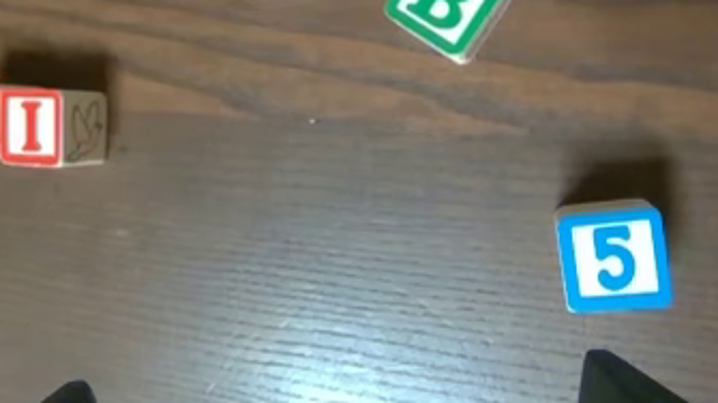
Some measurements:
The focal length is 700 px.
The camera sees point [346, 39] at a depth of 26.0 centimeters.
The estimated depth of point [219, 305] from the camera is 28.4 centimeters.
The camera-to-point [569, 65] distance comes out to 24.2 centimeters.
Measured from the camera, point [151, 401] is 29.7 centimeters away.
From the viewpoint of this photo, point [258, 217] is 27.6 centimeters away.
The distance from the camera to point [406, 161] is 25.9 centimeters.
